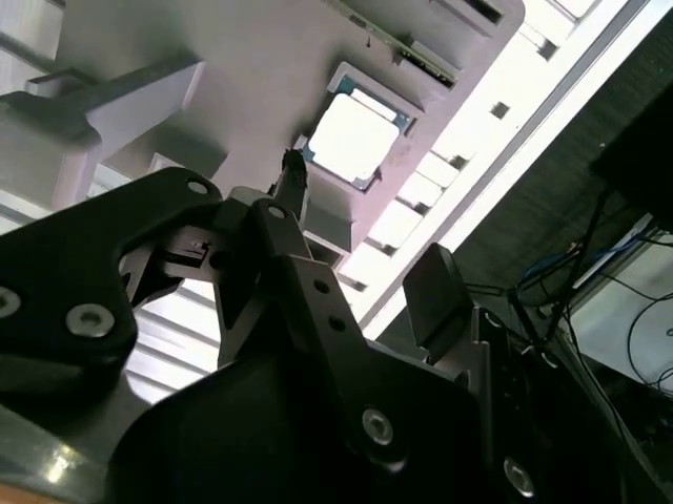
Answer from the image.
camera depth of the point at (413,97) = 24.4 centimetres.
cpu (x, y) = (352,140)
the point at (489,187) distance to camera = 28.0 centimetres.
